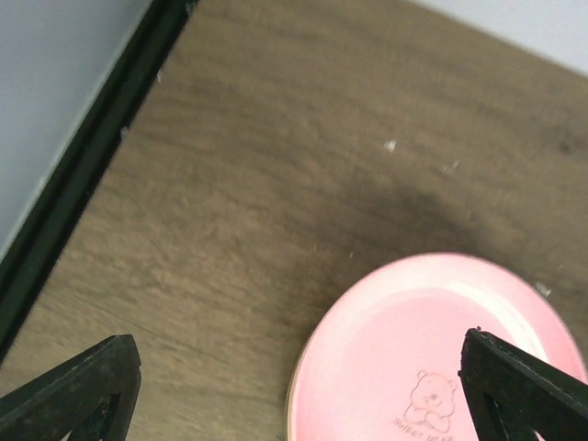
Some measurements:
The round pink plate at (442, 350) stays where it is. Does the black frame rail at (82, 175) need to be moved left or right to reach it? Answer: Right
Which way in the image, up or down, should the robot move the black frame rail at (82, 175) to put it at the round pink plate at (442, 350)? Answer: Down
